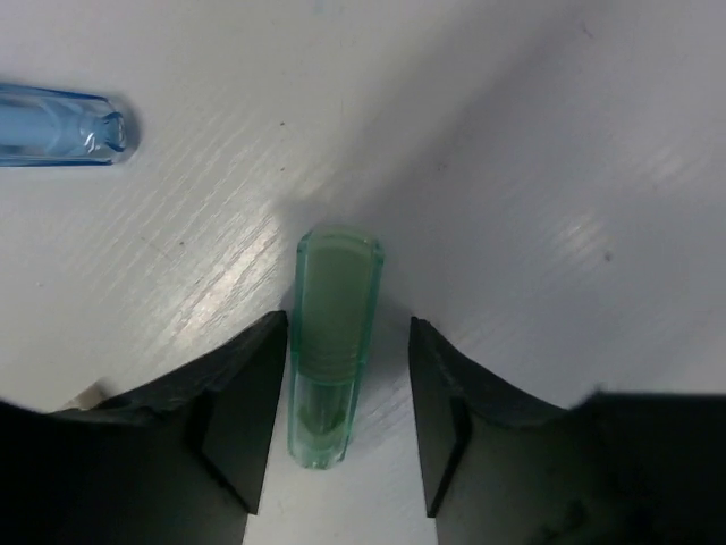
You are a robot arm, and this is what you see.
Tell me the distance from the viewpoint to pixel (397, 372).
156mm.

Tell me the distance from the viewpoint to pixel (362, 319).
140mm.

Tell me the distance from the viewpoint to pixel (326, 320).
139mm.

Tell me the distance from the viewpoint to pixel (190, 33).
131mm.

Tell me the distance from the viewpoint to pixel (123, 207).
144mm.

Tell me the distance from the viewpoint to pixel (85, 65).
134mm.

